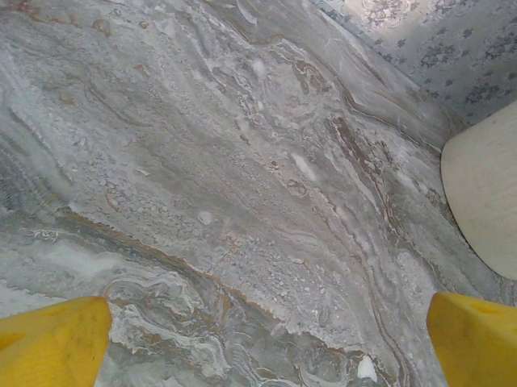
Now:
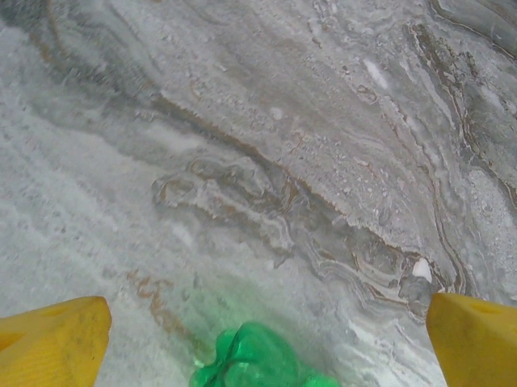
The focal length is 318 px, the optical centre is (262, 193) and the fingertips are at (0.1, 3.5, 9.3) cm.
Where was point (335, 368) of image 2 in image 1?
out of view
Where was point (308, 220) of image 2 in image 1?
[244, 335]
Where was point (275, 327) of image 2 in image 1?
out of view
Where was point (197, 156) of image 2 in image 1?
[113, 279]
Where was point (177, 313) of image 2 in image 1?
out of view
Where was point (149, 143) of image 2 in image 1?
[50, 270]
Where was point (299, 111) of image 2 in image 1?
[229, 213]
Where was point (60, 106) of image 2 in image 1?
out of view
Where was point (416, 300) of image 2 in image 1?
out of view
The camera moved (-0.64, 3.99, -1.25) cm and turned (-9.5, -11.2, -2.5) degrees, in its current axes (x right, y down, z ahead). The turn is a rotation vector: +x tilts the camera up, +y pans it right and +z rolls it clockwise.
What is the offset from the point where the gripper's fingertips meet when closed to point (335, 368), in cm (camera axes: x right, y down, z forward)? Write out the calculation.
Same point in image 1: out of view, so can't triangulate
Depth by eye ≈ 22.2 cm
Right of the camera = (x - centre x) * depth / focal length = (335 - 262) * 22.2 / 318 = 5.1 cm
Down from the camera = (y - centre y) * depth / focal length = (368 - 193) * 22.2 / 318 = 12.2 cm
Offset = (right, down, depth) - fingertips = (5.1, 12.2, 22.2) - (0.1, 3.5, 9.3) = (5.0, 8.7, 12.9) cm
Between the fingers? no
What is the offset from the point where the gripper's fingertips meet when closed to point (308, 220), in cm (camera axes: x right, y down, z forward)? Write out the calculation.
Same point in image 1: (244, 335)
Lens distortion: small
Without the rotation = (244, 335) rotated by (9.5, 11.2, 2.5) degrees = (301, 277)
Shift in y = 277 - 220 = 57 px
Pixels from centre = 277 - 193 = 84 px
Depth = (focal length * move down - pixels from centre * move ahead) / shift = (318 * 3.99 - 84 * (-1.25)) / 57 = (1268.82 - (-105)) / 57 = 1373.82 / 57 = 24.1 cm
Right of the camera = (x - centre x) * depth / focal length = (308 - 262) * 24.1 / 318 = 3.5 cm
Down from the camera = (y - centre y) * depth / focal length = (220 - 193) * 24.1 / 318 = 2.0 cm
Offset = (right, down, depth) - fingertips = (3.5, 2.0, 24.1) - (0.1, 3.5, 9.3) = (3.4, -1.5, 14.8) cm
Between the fingers? no
